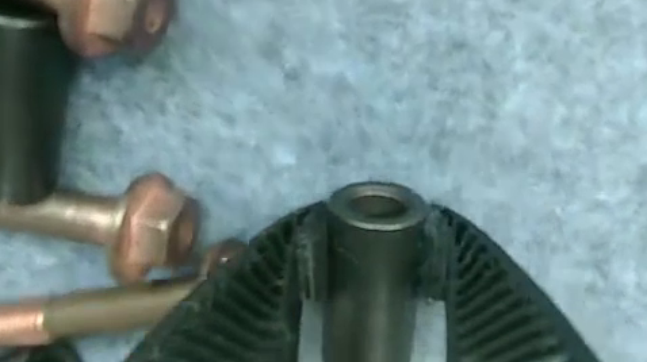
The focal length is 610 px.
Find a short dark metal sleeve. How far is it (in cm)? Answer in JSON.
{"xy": [376, 220], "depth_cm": 10.5}
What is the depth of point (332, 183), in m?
0.118
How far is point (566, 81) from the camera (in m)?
0.109
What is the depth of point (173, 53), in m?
0.110
